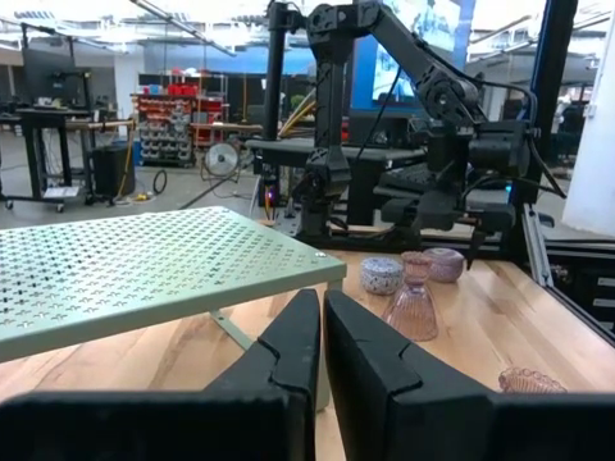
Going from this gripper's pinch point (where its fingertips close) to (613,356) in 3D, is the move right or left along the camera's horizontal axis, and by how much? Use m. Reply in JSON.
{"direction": "right", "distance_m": 0.335}

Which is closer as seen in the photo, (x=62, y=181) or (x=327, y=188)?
(x=327, y=188)

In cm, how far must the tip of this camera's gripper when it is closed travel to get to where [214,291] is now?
15.4

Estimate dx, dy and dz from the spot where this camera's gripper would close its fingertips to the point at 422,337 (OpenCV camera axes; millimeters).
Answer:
(127, 103, 373)

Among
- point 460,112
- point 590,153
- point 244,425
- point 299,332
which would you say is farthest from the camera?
point 590,153

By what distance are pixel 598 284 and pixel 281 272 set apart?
0.743m

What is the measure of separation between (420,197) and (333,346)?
58.4 cm

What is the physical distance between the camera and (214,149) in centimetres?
434.8

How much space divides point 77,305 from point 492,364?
408 millimetres

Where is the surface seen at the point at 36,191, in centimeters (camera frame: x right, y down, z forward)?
(-223.4, -32.2, 327.7)

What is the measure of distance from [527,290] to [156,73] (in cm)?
462.5

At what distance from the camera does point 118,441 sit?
0.036 m

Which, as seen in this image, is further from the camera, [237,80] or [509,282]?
[237,80]

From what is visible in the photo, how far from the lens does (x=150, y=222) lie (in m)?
0.363

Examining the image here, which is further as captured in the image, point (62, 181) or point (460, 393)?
point (62, 181)

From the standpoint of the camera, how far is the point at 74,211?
3.237 metres

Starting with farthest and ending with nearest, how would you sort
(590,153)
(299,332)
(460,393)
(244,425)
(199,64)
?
(199,64) > (590,153) > (299,332) > (460,393) > (244,425)

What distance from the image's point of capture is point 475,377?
0.424 metres

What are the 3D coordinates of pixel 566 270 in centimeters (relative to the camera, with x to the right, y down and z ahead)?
(47.2, 7.4, 77.8)

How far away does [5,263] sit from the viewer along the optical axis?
0.882 ft

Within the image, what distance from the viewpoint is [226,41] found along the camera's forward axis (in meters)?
4.405

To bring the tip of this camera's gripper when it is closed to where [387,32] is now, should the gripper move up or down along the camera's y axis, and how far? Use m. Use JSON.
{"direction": "up", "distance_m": 0.315}

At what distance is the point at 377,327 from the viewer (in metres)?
0.082

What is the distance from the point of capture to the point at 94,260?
0.281 meters

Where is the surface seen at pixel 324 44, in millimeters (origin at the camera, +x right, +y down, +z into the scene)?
(27, -301, 673)

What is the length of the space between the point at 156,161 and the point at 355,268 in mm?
4226

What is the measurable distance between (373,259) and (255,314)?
0.216 meters
